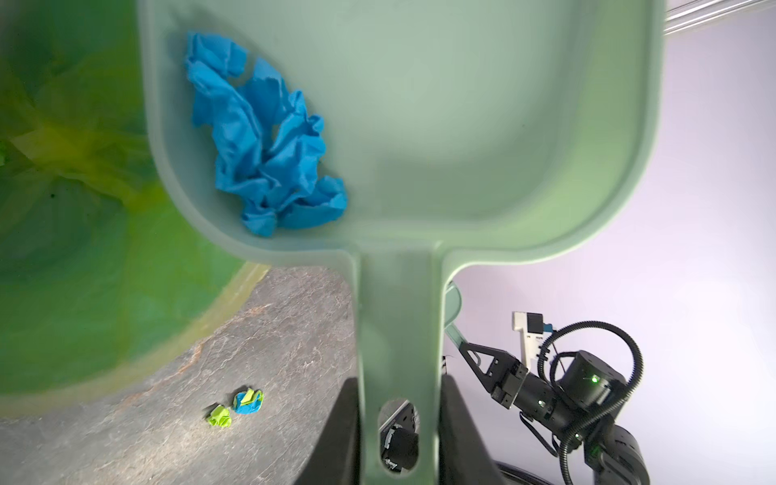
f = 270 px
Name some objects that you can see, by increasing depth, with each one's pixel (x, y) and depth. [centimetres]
- blue crumpled paper: [270, 150], 9.4 cm
- green crumpled paper: [220, 416], 32.4 cm
- blue crumpled paper: [249, 401], 35.1 cm

